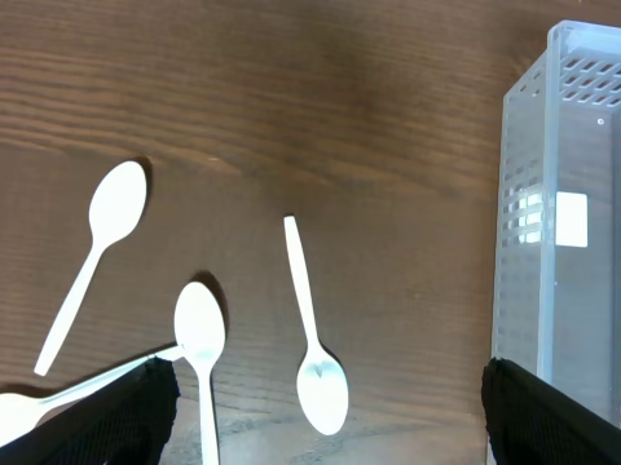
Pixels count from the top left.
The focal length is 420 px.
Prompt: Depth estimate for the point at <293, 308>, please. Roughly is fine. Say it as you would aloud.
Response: Thirty-three centimetres.

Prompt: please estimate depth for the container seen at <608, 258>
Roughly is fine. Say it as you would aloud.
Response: Thirty-four centimetres.

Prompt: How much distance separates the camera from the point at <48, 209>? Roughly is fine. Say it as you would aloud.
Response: Thirty-two centimetres.

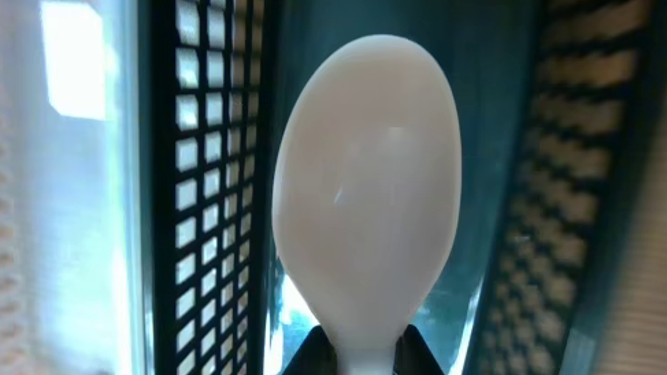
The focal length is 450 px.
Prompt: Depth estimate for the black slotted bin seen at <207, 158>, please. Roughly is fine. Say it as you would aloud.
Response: Fifteen centimetres.

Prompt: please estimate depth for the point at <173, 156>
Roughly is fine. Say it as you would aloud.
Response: Thirteen centimetres.

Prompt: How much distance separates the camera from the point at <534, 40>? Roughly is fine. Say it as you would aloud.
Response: Seventeen centimetres.

